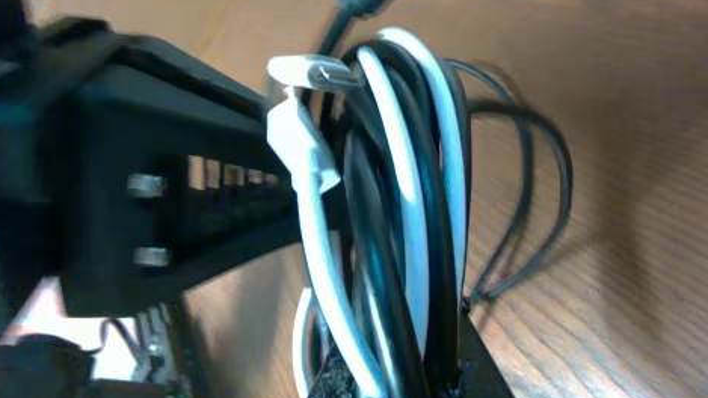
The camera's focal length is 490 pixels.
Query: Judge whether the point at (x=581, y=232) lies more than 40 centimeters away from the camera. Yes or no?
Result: No.
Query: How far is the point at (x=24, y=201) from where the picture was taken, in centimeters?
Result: About 9.9 centimeters.
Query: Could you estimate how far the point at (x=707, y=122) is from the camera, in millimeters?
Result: About 196 millimeters.
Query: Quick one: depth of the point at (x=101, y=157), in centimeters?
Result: About 10.9 centimeters.
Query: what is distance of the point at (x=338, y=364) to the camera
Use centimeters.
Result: About 7.7 centimeters.
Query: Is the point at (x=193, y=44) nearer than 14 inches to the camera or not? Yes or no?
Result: No.
